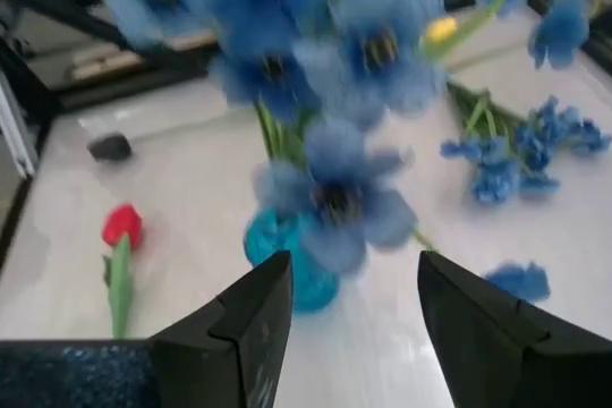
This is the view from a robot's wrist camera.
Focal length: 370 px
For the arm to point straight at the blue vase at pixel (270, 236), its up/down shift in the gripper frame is 5.2 cm down.
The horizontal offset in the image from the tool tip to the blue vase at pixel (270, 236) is 4.7 cm to the left.
